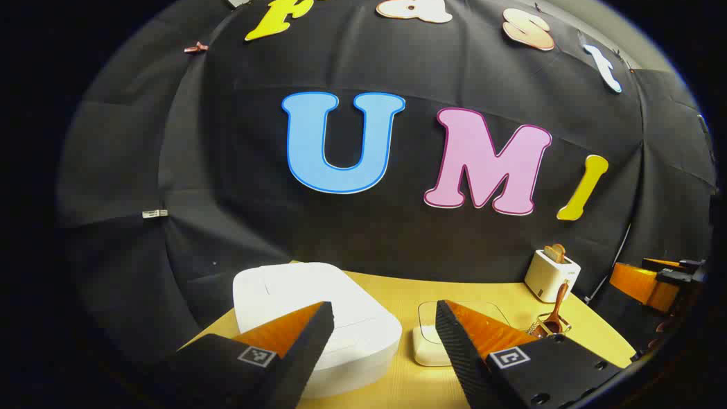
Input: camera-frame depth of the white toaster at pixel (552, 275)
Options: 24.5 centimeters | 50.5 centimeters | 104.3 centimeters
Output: 50.5 centimeters
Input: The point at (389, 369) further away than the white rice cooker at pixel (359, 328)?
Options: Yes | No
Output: Yes
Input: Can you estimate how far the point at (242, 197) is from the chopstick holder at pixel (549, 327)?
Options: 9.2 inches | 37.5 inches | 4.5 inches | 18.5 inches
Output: 37.5 inches
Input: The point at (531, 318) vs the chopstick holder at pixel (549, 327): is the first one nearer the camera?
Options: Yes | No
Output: No
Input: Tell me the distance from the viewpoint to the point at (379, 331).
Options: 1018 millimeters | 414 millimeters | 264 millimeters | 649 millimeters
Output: 264 millimeters
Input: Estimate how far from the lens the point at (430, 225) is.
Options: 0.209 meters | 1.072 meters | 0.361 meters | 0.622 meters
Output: 0.622 meters
